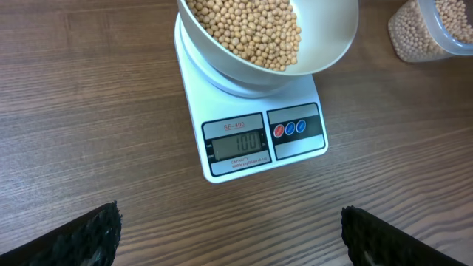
To line the hand up with the bowl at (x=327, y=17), how far left or right, and how far up or down in centimeters?

9.2 cm to the right; 7.2 cm up.

how far in front of the tool tip is the scale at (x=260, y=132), along the approach
(Unit: centimeters)

Around 16.1 cm.

Would the hand remain short of the display following a 20 cm forward move along its axis?

No.

How far do the fingertips need to slide left or right to match up with the scale in centimeters?

2.5 cm to the right.

What advance is still needed to bring the fingertips level with the bowl in centimeters?

Around 20.0 cm.

